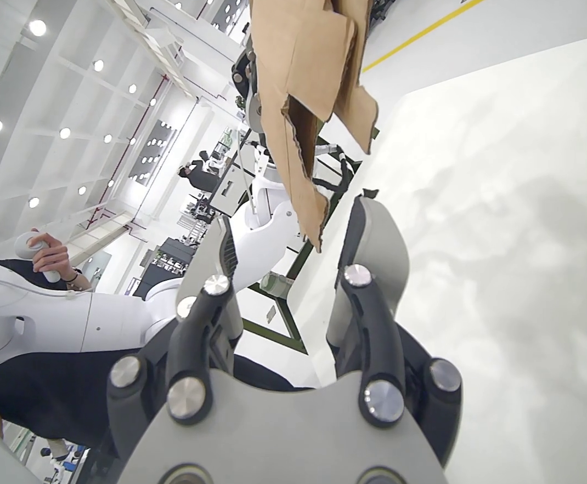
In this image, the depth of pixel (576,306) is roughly 8.0 inches.
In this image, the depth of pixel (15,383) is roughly 20.6 inches.
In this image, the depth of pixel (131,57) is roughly 172.3 inches.
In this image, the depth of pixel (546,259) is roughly 9.2 inches.
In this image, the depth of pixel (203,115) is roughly 213.8 inches.
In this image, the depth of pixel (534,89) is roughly 11.6 inches.
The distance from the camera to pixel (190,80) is 206.7 inches.
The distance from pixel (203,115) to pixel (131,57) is 62.8 inches.
